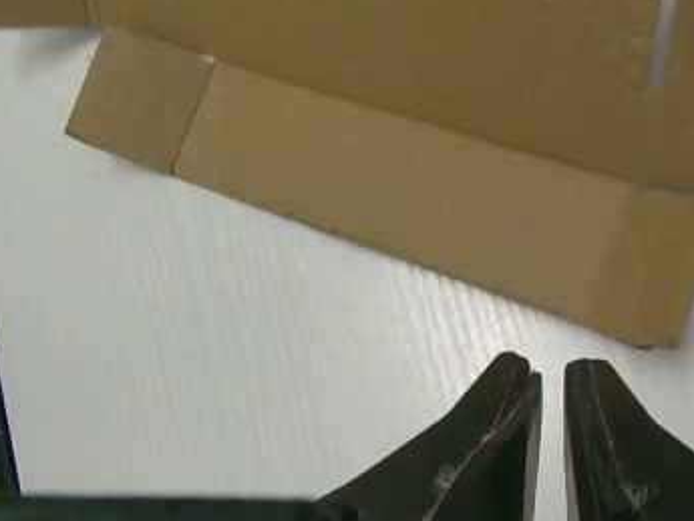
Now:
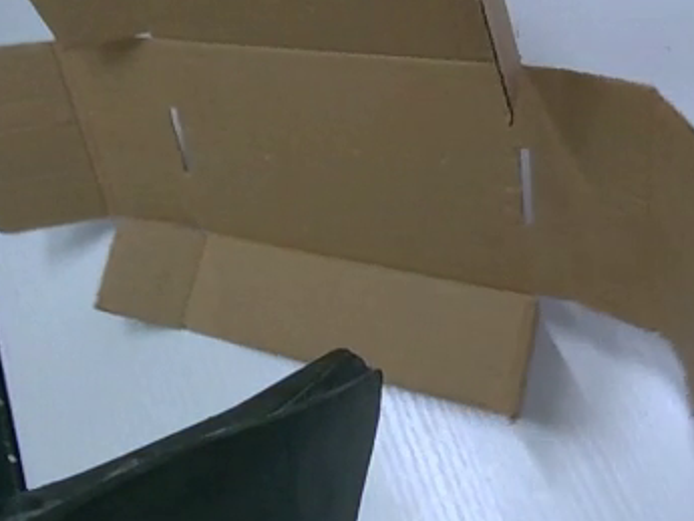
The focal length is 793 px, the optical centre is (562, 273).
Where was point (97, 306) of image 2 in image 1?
[69, 132]
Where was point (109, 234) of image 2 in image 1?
[91, 46]
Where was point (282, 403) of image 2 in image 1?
on the gripper
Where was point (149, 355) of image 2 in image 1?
[134, 201]
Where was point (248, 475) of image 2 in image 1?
on the gripper
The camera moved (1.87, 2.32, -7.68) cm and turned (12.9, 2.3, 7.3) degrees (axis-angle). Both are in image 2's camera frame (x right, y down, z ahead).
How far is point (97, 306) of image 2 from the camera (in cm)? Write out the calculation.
In image 1: (69, 132)
Lens distortion: small
Corrected for the turn = (69, 132) rotated by (-12.9, -2.3, -7.3) degrees = (24, 377)
Shift in x = 24 - 97 = -73 px
Pixels from centre = 24 - 562 = -538 px
Depth = (focal length · move right - pixels from centre · move ahead) / shift = (793 · 1.87 - (-538) · (-7.68)) / (-73) = (1482.91 - 4131.84) / (-73) = -2648.93 / (-73) = 36.3 cm
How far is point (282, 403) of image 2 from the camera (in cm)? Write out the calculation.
In image 1: it moves with the camera, so can't triangulate
Depth by eye ≈ 11.1 cm
